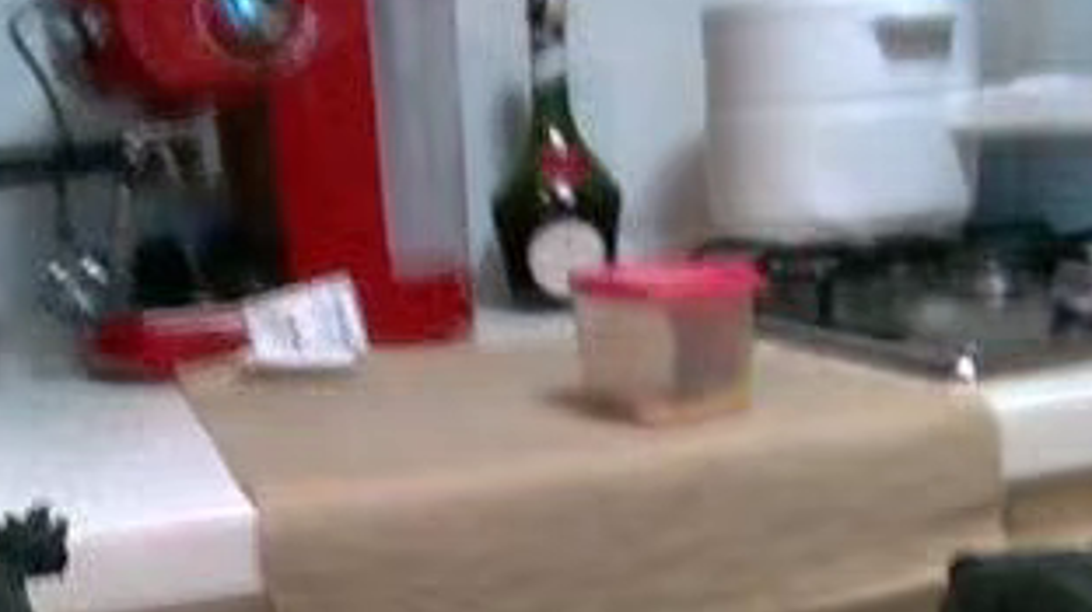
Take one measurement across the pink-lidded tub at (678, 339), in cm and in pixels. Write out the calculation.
Real size ≈ 8.3 cm
Edge pixels: (580, 344), (755, 336)
Size in the image = sqrt((755 - 580)^2 + (344 - 336)^2) = 175 px
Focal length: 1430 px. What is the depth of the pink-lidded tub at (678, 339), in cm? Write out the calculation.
Distance = focal length * real size / size in the image = 1430 * 8.3 / 175 = 67.8 cm
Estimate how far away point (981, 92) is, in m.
0.935
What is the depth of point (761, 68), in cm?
95.8
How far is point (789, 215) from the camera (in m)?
0.966
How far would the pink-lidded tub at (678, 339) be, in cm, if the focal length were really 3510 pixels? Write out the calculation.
Distance = focal length * real size / size in the image = 3510 * 8.3 / 175 = 166.5 cm
